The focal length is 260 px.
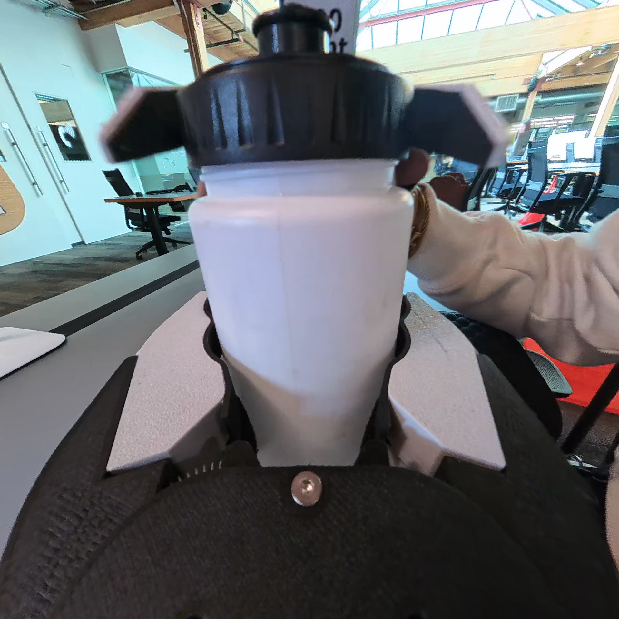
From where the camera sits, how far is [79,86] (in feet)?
12.885

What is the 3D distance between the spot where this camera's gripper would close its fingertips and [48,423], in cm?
28.1

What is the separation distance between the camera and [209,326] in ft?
0.323

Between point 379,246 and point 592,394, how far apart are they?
4.797 feet

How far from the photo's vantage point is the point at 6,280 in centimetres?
283.5

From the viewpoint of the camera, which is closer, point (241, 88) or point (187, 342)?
point (241, 88)

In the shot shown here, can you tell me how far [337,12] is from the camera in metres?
0.139

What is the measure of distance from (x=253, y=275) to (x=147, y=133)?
0.172 feet

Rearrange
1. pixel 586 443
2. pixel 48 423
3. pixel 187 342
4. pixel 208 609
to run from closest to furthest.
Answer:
pixel 208 609
pixel 187 342
pixel 48 423
pixel 586 443

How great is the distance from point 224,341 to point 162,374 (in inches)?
0.79

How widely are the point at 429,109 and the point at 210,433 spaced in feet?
0.355

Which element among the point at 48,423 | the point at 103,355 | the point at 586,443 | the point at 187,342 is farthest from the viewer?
the point at 586,443

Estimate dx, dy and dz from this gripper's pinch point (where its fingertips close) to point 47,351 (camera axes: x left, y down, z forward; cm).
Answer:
(34.1, 6.4, 19.4)

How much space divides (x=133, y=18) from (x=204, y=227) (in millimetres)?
6046

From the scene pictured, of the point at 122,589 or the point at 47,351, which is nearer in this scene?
the point at 122,589

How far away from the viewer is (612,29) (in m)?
4.321

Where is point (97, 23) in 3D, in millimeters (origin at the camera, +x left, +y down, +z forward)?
(3114, -4193, 3810)

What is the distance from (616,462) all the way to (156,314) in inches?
21.57

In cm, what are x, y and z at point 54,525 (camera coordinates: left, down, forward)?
(4.7, 4.0, 4.8)

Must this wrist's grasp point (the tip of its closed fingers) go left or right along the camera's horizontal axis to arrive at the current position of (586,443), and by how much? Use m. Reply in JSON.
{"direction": "right", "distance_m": 0.951}

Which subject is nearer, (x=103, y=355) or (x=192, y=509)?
(x=192, y=509)

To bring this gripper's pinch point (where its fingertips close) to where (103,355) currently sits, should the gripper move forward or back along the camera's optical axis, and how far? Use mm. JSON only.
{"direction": "forward", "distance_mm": 186}

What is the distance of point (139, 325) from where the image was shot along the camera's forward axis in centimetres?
39.3

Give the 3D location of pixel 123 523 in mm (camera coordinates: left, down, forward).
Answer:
(32, 37, 45)

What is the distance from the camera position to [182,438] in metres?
0.062

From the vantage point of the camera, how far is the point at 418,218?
7.63 inches

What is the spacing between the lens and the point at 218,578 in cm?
3.9
